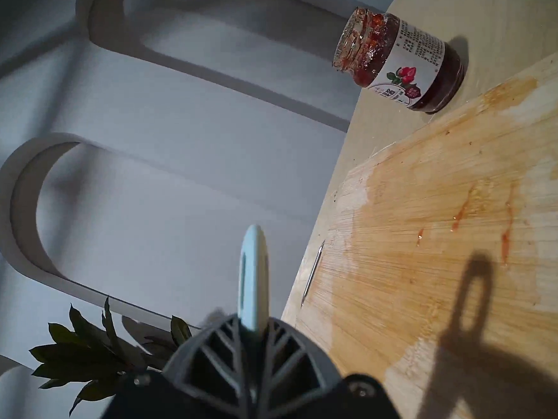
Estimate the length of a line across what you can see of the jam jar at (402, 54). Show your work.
True span ≈ 5.3 cm
Edges: (381, 95), (417, 28)
Apparent span = √((417 − 381)² + (95 − 28)²) = 76 px
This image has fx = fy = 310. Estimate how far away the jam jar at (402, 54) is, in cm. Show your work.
Depth = focal length × true span / apparent span = 310 × 5.3 / 76 = 21.6 cm
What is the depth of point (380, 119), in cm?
35.2
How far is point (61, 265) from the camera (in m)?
1.735
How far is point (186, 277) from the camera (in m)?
1.769
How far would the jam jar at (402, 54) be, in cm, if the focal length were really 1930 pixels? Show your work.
Depth = focal length × true span / apparent span = 1930 × 5.3 / 76 = 134.6 cm
